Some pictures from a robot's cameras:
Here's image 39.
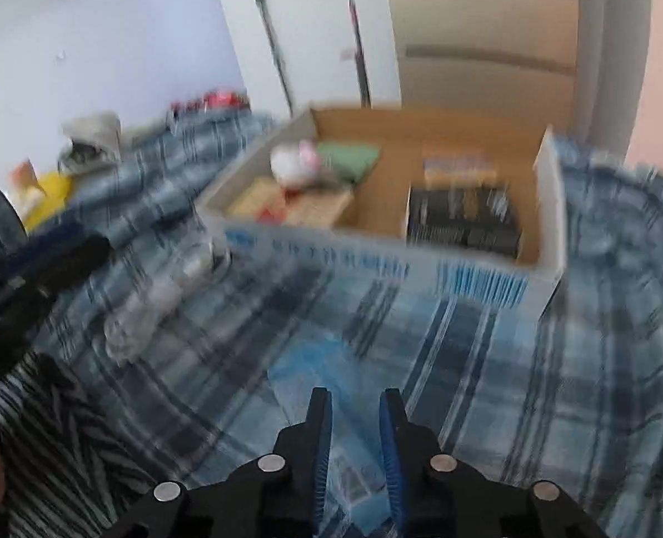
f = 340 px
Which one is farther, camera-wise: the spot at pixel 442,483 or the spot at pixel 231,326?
the spot at pixel 231,326
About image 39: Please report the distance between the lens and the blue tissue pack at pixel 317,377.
14.2 centimetres
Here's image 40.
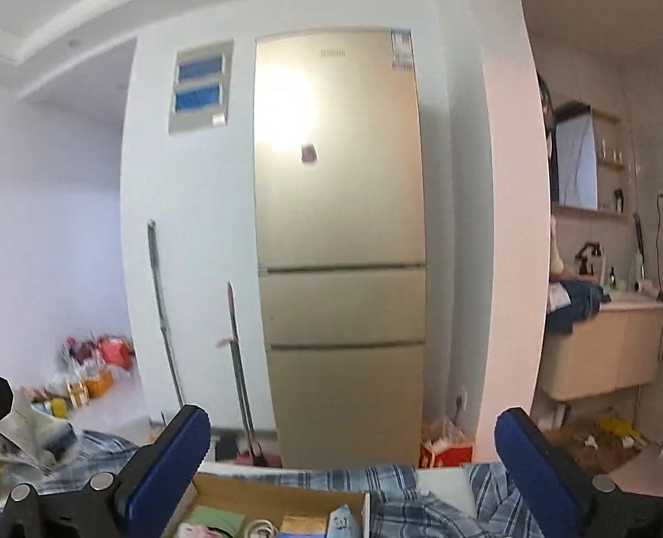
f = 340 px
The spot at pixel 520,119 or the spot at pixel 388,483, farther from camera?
the spot at pixel 520,119
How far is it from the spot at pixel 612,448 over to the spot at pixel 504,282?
123.9 centimetres
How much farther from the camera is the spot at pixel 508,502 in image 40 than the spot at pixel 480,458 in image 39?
17.0 centimetres
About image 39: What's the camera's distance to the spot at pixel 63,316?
23.0 centimetres
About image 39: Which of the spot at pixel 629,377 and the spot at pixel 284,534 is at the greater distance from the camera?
the spot at pixel 629,377
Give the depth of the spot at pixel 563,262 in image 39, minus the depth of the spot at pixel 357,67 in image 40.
-82.7 centimetres
